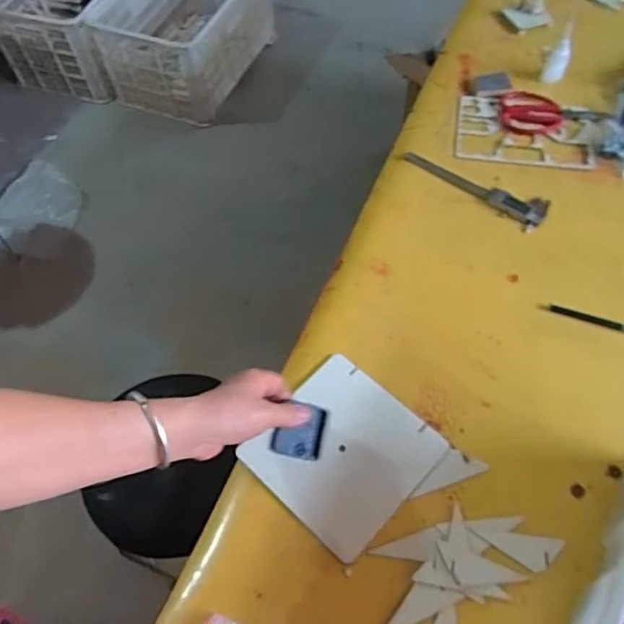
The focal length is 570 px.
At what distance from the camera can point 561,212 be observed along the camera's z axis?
82.8 cm

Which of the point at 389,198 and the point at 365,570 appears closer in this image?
the point at 365,570

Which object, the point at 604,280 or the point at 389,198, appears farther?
the point at 389,198

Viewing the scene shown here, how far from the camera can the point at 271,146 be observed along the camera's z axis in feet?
6.754

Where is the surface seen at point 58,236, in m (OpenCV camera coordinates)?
(-0.810, -0.242, 1.827)

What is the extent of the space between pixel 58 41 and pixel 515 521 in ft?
6.841

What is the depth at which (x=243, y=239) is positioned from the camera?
1796mm

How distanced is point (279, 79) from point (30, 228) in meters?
1.012

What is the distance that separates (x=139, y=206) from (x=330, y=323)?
4.315 ft

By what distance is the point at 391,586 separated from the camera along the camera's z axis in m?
0.582

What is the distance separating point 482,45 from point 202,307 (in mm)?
1041

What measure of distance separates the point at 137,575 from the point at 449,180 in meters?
1.002

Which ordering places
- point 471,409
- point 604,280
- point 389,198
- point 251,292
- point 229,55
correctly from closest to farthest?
point 471,409, point 604,280, point 389,198, point 251,292, point 229,55

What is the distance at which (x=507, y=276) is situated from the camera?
782 millimetres

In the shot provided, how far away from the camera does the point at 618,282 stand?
2.444ft

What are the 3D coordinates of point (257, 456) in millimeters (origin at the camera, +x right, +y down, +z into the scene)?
(-64, 170, 670)

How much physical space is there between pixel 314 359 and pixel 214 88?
60.49 inches

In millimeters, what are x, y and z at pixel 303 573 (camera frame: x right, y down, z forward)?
(-9, 275, 600)

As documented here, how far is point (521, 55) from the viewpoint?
3.348ft

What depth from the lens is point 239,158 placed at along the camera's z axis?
2102mm

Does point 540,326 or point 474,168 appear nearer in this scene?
point 540,326

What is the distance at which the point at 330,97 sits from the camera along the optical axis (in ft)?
6.541

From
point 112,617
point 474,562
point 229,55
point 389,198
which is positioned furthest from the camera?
point 229,55
